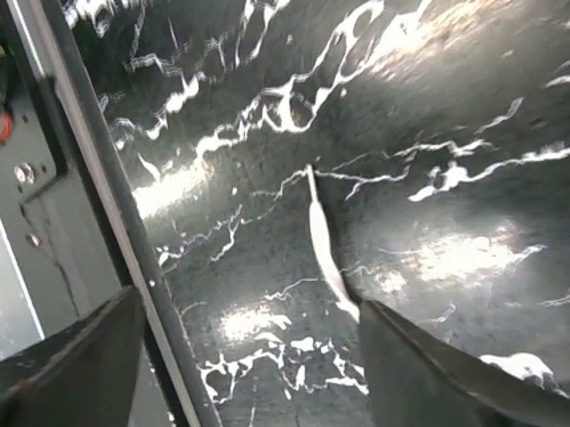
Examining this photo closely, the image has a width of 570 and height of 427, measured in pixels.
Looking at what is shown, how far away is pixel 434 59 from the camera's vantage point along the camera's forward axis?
0.225 m

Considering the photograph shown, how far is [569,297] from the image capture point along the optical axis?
0.693ft

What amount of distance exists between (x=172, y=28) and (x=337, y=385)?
0.219 metres

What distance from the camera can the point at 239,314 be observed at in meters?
0.308

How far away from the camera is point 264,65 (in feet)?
0.885

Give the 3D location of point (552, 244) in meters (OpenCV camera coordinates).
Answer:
(0.105, 0.012, 0.212)

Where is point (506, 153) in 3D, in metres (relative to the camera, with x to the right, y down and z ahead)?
(0.088, -0.024, 0.216)

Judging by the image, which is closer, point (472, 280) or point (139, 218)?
point (472, 280)

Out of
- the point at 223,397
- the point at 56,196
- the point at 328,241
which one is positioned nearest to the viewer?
the point at 328,241

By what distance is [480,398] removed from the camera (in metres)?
0.078

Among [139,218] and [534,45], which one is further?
[139,218]

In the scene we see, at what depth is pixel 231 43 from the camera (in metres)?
0.279

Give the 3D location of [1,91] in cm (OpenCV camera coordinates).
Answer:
(-20.6, -8.9, 37.0)

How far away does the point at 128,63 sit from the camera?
1.058 ft

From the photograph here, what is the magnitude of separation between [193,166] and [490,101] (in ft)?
0.541

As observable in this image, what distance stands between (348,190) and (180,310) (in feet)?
0.478

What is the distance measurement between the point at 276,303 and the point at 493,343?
0.373 ft

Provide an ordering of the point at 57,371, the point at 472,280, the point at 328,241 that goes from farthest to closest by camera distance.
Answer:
1. the point at 328,241
2. the point at 472,280
3. the point at 57,371

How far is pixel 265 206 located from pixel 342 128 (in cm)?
6.2

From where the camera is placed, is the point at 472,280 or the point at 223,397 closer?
the point at 472,280

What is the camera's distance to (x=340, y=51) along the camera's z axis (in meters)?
0.247

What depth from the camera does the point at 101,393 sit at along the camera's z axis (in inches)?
4.14

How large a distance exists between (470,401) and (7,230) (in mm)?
435
